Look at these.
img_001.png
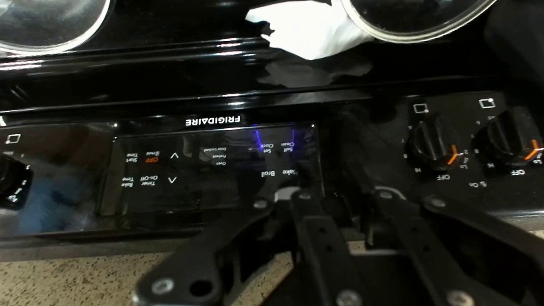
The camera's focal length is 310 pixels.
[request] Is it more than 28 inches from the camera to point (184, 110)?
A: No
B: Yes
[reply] A
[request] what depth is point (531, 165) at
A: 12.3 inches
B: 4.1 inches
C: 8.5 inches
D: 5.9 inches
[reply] A
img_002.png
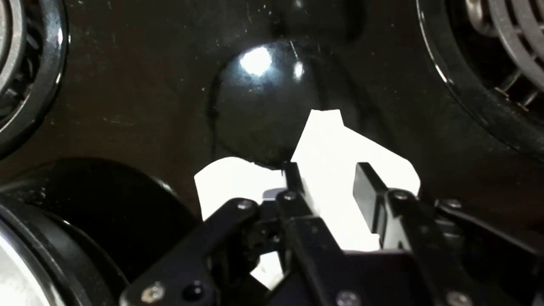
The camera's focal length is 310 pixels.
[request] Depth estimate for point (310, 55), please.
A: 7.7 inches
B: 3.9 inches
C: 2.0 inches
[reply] A
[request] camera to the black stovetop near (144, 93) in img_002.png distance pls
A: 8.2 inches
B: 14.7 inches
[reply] A
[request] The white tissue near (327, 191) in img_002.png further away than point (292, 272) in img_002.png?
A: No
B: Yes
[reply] B
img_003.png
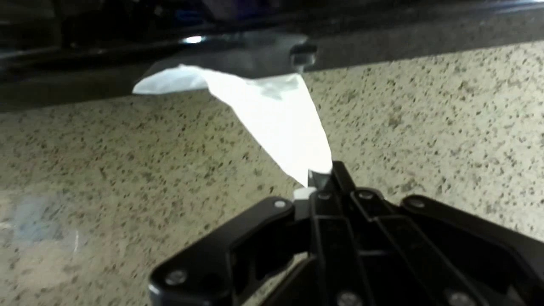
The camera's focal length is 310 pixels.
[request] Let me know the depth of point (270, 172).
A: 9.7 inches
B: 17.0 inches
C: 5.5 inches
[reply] A
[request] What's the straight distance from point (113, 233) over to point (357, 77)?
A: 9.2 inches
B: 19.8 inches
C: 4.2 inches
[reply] A
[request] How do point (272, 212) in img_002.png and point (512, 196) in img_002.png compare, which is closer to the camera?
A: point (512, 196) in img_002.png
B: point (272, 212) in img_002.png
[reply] B
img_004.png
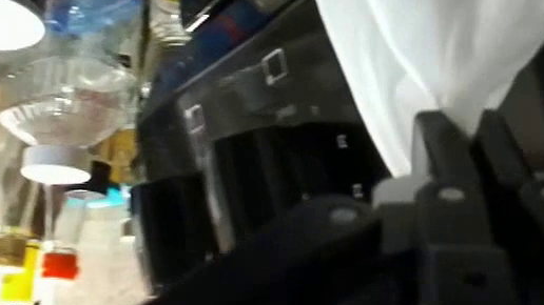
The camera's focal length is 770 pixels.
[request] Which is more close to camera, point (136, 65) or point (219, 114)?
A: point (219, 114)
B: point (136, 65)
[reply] A
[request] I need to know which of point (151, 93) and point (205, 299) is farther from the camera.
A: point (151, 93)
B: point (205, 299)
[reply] A
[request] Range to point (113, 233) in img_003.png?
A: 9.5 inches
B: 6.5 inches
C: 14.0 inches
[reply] A
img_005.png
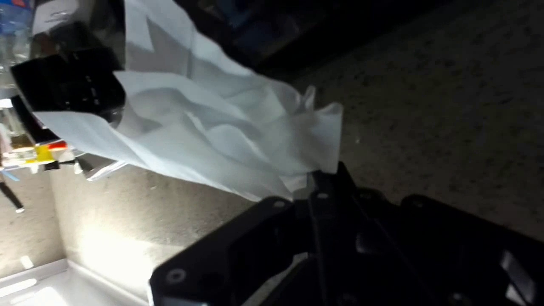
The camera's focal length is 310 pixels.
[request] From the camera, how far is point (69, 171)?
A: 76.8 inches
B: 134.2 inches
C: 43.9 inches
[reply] C
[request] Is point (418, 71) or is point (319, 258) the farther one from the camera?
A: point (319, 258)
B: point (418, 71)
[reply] B
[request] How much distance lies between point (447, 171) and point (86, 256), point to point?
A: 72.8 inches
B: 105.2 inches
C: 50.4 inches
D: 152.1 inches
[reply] C
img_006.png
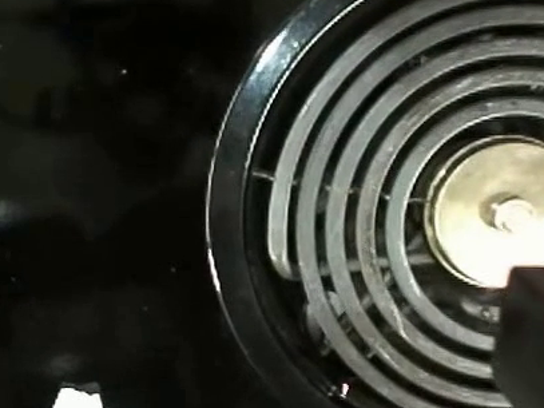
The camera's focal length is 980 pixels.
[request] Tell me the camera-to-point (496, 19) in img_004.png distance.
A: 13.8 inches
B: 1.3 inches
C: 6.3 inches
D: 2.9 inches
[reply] C
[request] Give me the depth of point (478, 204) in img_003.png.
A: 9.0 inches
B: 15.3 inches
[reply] A
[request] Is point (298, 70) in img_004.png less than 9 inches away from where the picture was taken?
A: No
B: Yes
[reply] A
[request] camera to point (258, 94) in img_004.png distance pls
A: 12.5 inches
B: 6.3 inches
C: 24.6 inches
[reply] A
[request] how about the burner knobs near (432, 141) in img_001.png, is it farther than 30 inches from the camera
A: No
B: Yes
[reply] A
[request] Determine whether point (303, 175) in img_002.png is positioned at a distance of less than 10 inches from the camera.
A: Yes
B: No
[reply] A
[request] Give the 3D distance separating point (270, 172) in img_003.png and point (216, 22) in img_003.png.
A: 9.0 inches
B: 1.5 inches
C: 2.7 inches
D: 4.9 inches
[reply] D
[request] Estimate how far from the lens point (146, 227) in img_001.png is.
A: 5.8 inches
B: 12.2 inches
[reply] B
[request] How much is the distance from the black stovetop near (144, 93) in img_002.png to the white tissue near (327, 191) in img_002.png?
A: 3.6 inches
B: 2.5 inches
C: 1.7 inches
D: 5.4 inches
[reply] D
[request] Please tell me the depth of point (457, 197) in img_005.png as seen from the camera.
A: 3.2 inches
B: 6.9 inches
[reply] B
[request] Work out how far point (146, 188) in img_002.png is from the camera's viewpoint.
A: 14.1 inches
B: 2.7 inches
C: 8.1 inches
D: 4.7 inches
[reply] C
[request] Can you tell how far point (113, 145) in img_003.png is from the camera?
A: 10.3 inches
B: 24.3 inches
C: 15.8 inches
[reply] A
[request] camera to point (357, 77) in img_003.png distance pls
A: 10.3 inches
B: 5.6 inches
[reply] A
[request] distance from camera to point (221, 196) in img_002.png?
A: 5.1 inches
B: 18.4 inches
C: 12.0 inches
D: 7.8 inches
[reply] D
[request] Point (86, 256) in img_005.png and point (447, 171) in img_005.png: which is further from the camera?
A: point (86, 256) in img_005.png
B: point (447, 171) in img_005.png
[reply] A
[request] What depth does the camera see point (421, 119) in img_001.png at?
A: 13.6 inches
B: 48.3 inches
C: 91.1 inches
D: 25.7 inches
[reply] A
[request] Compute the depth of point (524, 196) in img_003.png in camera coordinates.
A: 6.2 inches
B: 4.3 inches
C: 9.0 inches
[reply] C
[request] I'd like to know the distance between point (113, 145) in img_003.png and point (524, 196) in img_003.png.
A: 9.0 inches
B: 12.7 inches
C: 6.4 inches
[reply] B
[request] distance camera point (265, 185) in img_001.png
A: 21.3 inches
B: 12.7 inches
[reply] B
